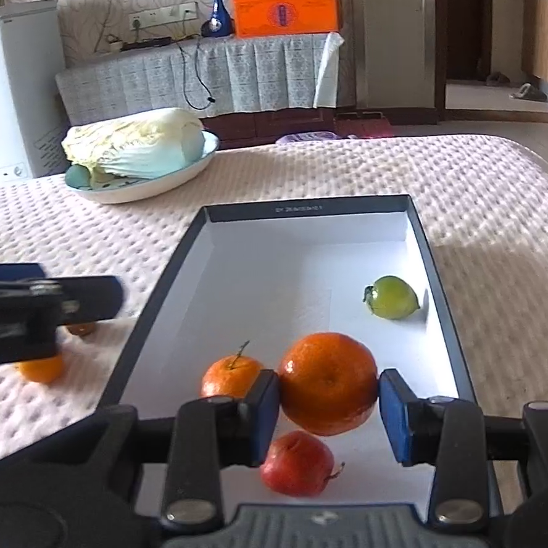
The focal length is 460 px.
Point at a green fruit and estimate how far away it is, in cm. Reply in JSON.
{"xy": [390, 297], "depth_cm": 28.2}
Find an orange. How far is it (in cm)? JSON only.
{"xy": [329, 382], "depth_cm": 13.4}
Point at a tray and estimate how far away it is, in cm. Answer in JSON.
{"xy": [435, 283], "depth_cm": 26.2}
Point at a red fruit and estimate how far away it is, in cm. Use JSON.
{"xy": [297, 464], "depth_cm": 18.0}
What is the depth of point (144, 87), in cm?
166.0
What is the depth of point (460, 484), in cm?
6.3
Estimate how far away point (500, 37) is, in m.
2.998
